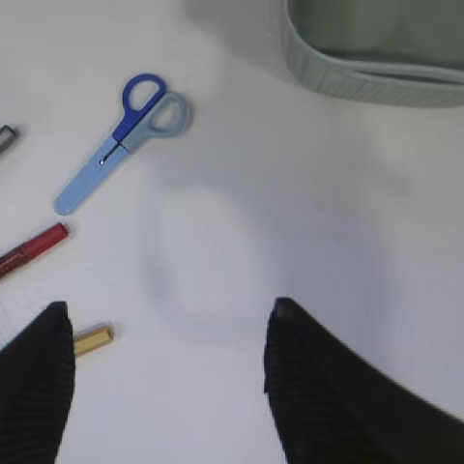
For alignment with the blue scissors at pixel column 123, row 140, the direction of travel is left.
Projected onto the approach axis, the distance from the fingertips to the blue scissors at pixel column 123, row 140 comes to 23.6 centimeters.
